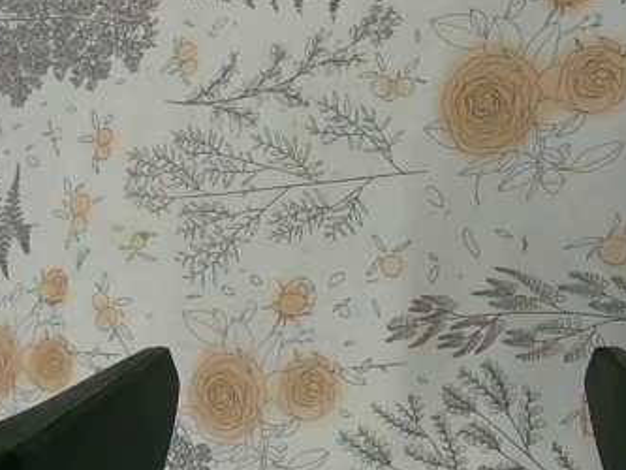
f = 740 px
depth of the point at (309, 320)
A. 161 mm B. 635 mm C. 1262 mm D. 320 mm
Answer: D.
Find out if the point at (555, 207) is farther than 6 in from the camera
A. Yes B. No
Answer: A.
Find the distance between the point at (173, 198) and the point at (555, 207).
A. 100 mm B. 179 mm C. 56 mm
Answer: B.
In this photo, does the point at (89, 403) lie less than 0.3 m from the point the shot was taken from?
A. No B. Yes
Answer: B.
